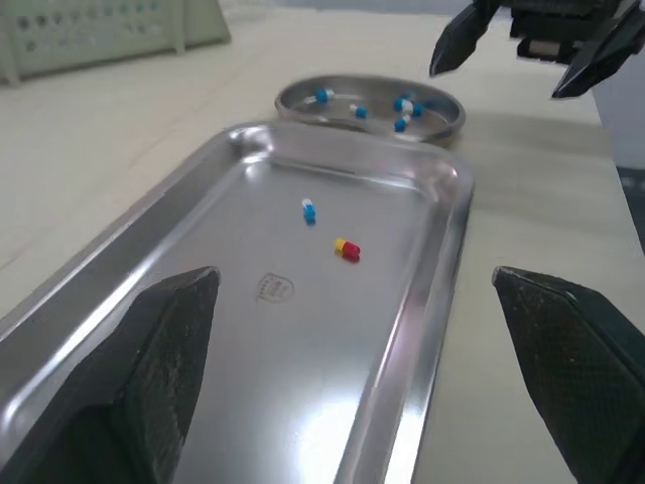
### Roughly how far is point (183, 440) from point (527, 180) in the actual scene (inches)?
About 12.0 in apart.

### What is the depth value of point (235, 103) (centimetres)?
Estimated at 41.8 cm.

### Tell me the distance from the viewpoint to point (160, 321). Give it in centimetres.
6.8 cm or so.

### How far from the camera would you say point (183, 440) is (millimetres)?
Estimated at 74 mm.

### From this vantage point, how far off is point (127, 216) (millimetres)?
I'd say 249 mm.

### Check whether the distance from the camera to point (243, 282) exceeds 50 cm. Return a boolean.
False

